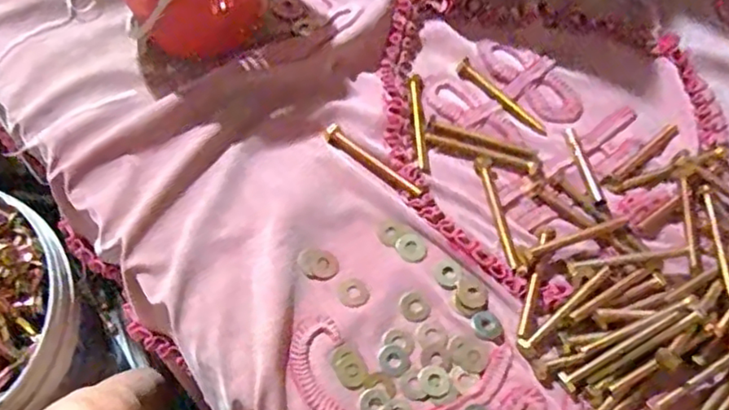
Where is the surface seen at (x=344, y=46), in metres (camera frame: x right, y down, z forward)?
(-0.021, -0.154, 0.626)

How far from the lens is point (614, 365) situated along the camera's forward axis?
1.633 ft

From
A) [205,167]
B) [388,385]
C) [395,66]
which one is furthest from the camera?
[395,66]

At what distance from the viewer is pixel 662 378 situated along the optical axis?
50.3cm

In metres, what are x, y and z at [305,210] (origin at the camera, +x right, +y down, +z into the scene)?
(-0.052, 0.005, 0.536)

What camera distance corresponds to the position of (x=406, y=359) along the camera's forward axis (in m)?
0.494

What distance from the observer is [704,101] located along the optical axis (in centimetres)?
65.0

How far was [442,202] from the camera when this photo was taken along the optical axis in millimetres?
559

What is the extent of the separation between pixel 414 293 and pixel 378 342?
0.177 feet

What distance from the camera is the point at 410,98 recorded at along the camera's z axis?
1.990 ft

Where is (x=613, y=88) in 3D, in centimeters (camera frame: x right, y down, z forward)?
(24.6, -11.4, 65.1)

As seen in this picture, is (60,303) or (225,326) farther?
(60,303)

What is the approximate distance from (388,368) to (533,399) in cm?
11.5

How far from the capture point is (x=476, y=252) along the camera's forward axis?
1.747 ft

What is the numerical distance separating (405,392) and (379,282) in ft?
0.309

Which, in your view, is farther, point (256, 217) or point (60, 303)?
point (60, 303)

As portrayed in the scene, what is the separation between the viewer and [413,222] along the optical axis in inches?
21.47

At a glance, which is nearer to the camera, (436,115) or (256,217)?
(256,217)

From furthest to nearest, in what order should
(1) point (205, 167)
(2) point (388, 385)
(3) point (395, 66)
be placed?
(3) point (395, 66) → (1) point (205, 167) → (2) point (388, 385)

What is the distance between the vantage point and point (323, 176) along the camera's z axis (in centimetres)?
55.5

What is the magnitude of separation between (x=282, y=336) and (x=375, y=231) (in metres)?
0.126

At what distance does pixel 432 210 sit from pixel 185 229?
215mm

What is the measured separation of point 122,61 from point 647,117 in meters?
0.513
